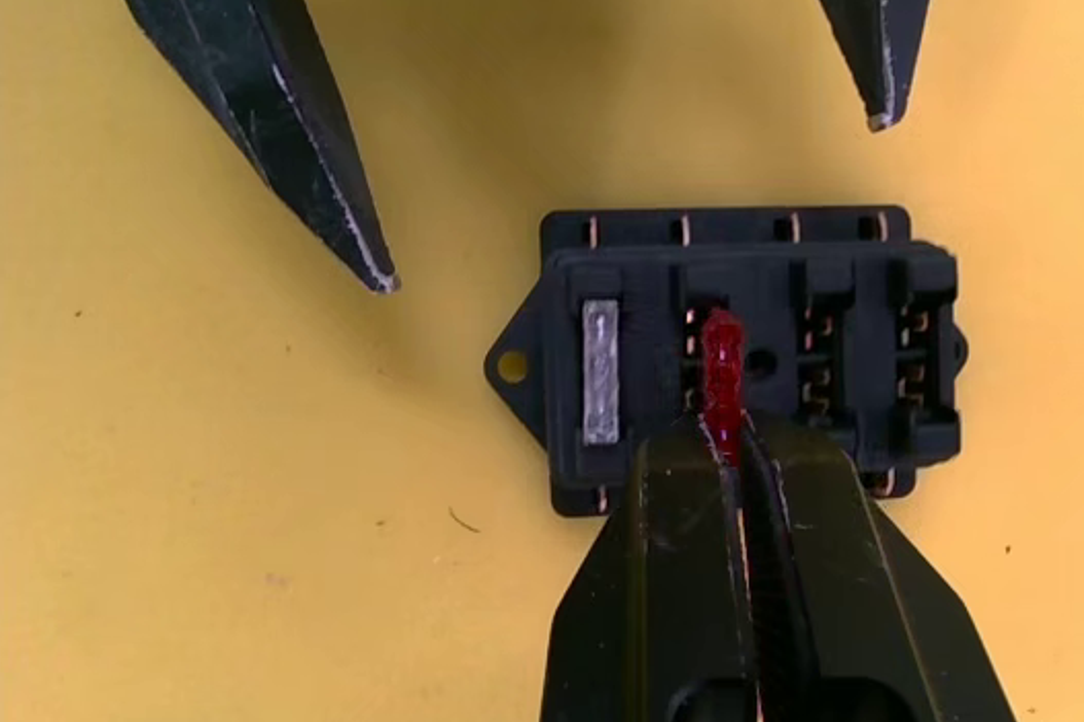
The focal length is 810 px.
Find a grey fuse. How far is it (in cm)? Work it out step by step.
Location: (599, 371)
Opposite edges: (600, 299), (600, 445)
Size in the image = 445 − 299 = 146 px
Physical size ≈ 2.2 cm
Distance from the camera = focal length × physical size / size in the image = 810 × 2.2 / 146 = 12.2 cm
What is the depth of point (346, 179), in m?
0.10
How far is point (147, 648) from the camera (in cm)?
13.4
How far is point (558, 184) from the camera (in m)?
0.14
